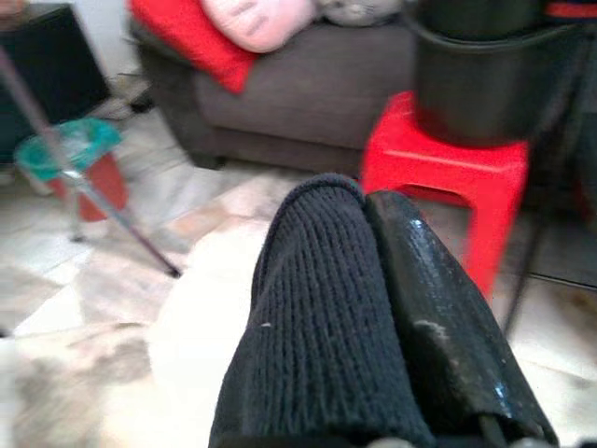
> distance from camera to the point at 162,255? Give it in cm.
102.7 centimeters
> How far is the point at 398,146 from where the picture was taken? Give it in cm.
70.2 centimeters
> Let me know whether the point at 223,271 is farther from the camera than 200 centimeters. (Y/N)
N
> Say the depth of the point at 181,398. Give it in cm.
82.5 centimeters
